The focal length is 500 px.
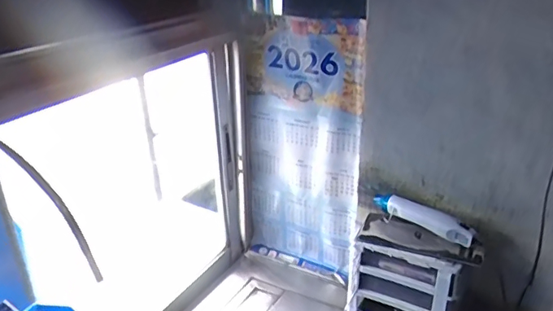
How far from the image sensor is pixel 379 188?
108.6 centimetres

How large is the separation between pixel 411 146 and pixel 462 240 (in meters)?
0.217

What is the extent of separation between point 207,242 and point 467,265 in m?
0.833

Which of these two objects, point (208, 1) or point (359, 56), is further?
point (208, 1)

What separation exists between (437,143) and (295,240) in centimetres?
47.9

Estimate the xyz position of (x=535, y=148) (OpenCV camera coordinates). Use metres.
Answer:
(0.499, -0.013, 0.961)

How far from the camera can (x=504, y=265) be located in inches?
37.44

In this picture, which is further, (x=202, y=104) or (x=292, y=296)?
(x=202, y=104)

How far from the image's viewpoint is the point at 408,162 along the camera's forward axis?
1097 millimetres

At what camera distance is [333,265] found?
4.209 ft

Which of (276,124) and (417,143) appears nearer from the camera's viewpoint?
(417,143)

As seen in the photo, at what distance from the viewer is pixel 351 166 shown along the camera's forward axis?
3.751 ft

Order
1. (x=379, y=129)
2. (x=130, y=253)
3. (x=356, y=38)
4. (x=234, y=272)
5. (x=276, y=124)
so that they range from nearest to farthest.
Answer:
(x=356, y=38) < (x=379, y=129) < (x=276, y=124) < (x=234, y=272) < (x=130, y=253)

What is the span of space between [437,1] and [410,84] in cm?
23.7

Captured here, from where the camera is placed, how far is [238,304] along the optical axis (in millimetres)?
1246

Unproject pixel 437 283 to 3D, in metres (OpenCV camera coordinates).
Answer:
(0.304, 0.241, 0.940)

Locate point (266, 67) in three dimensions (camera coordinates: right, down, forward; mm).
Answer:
(-23, -204, 1152)

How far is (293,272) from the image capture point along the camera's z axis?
4.323ft

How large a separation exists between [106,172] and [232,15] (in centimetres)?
84.1

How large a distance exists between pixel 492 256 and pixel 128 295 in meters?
1.282

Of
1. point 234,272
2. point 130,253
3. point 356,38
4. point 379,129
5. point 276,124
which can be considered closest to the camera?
point 356,38

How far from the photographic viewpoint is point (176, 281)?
5.092ft

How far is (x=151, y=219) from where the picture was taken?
1.800m
